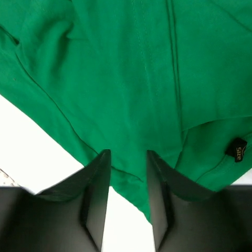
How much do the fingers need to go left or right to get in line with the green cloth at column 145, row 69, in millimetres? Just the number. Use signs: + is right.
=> 14
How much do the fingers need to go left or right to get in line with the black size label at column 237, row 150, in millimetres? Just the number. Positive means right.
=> 89
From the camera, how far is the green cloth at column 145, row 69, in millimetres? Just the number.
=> 167
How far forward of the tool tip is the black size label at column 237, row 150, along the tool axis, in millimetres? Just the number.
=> 12
